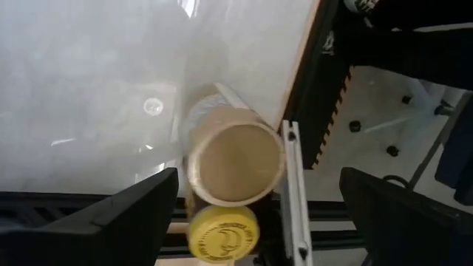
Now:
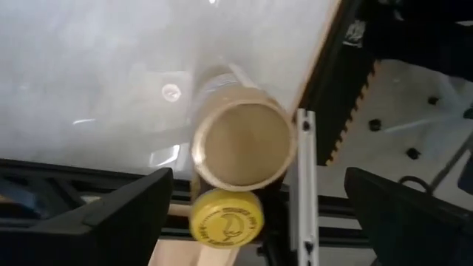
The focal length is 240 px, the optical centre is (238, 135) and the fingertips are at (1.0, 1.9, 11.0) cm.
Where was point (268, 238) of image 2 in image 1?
[264, 248]
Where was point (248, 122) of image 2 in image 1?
[240, 141]
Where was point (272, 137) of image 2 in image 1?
[262, 154]
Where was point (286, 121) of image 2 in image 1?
[275, 138]
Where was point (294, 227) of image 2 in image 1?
[288, 235]
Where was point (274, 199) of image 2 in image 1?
[267, 211]
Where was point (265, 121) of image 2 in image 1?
[256, 139]
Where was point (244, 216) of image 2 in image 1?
[241, 230]
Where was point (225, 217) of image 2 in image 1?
[222, 233]
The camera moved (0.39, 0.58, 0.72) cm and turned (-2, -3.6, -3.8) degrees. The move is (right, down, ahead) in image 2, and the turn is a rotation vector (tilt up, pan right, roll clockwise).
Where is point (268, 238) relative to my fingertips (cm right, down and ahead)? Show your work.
In image 1: (264, 248)
Lens distortion: small
Without the rotation = (264, 248) rotated by (2, 3.6, 3.8) degrees = (272, 241)
Disparity in x = 272 - 268 = 4 px, too small to triangulate
Depth by eye: about 22.8 cm
Right of the camera = (x - centre x) * depth / focal length = (268 - 238) * 22.8 / 240 = 2.9 cm
Down from the camera = (y - centre y) * depth / focal length = (238 - 135) * 22.8 / 240 = 9.8 cm
From the fingertips = (right, down, depth) - fingertips = (2.9, 9.8, 22.8) - (1.0, 1.9, 11.0) = (1.9, 7.9, 11.8) cm
If I closed now, would that point be between the fingertips? no
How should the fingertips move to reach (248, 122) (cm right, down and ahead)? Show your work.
In image 1: (240, 141)
Lens distortion: small
Without the rotation = (240, 141) rotated by (2, 3.6, 3.8) degrees = (255, 133)
Disparity in y = 133 - 122 = 11 px
Pixels from centre = 133 - 135 = -2 px
Depth = (focal length * move down - pixels from centre * move ahead) / disparity = (240 * 0.58 - (-2) * 0.72) / 11 = (139.2 - (-1.44)) / 11 = 140.64 / 11 = 12.8 cm
Right of the camera = (x - centre x) * depth / focal length = (248 - 238) * 12.8 / 240 = 0.5 cm
Down from the camera = (y - centre y) * depth / focal length = (122 - 135) * 12.8 / 240 = -0.7 cm
From the fingertips = (right, down, depth) - fingertips = (0.5, -0.7, 12.8) - (1.0, 1.9, 11.0) = (-0.5, -2.6, 1.8) cm
If I closed now, would that point be between the fingertips? no
